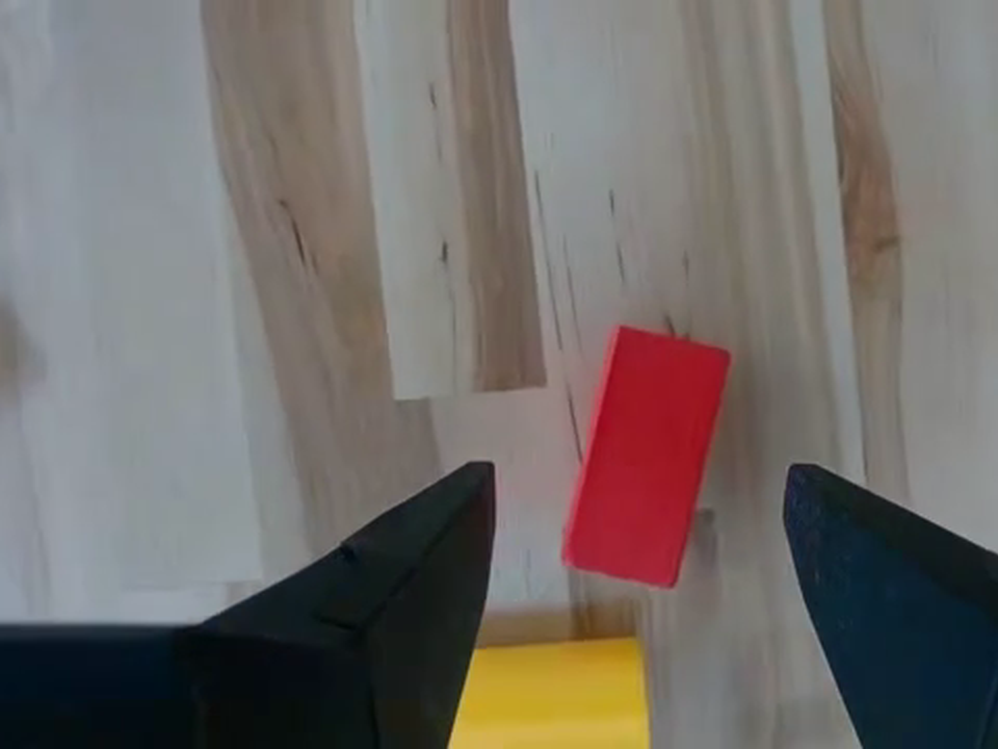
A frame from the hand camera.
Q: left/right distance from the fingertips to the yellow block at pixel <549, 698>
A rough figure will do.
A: left by 2 cm
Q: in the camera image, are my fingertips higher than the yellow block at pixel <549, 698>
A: yes
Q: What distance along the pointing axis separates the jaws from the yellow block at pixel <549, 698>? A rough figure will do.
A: 4 cm
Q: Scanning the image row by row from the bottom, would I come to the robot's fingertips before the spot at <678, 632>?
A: no
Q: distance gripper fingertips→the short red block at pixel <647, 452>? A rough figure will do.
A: 6 cm
